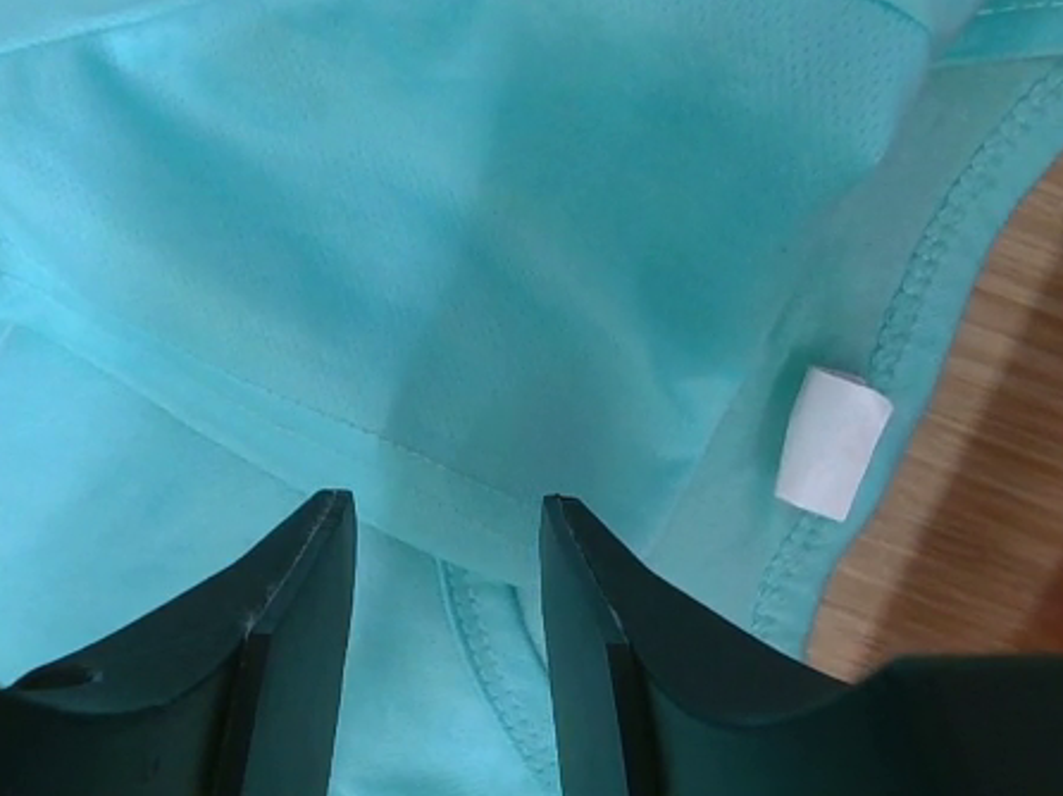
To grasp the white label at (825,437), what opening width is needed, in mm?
about 15 millimeters
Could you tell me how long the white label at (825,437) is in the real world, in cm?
about 2.5 centimeters
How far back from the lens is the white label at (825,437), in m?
about 0.161 meters
